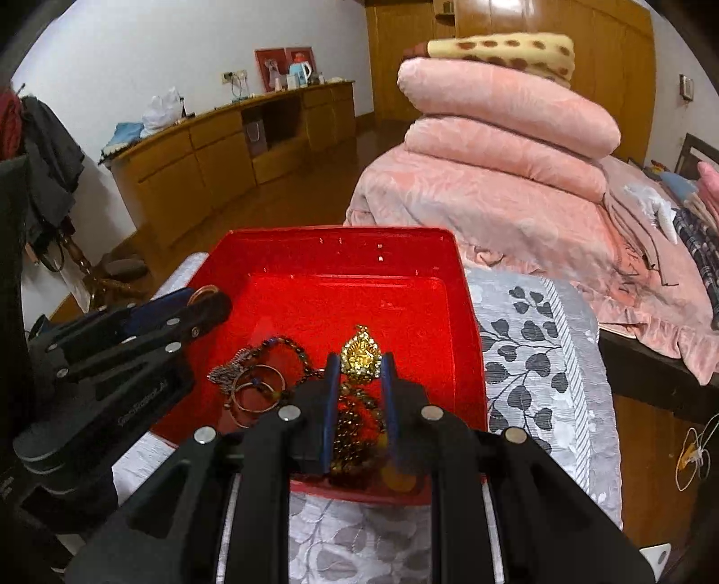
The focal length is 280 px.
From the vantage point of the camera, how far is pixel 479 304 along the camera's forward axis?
27.0 cm

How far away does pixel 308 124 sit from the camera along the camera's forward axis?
185.3 centimetres

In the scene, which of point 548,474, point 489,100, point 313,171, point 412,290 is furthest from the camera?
point 313,171

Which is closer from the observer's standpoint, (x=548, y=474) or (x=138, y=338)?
(x=548, y=474)

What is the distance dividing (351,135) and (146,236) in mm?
2051

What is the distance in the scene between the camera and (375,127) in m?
2.863

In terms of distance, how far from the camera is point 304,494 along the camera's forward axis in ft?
0.518

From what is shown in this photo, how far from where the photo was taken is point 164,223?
1192 millimetres

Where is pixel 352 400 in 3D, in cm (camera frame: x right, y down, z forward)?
(-0.6, 8.1, 20.3)

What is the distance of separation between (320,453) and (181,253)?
157.5cm

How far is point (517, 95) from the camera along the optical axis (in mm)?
469

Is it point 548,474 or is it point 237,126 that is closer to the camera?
point 548,474

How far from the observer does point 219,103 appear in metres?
1.507

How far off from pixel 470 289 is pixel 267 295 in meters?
0.228

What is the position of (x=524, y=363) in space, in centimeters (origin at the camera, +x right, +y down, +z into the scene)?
(15.0, 6.3, 21.5)

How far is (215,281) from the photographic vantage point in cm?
26.7

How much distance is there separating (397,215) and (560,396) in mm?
548
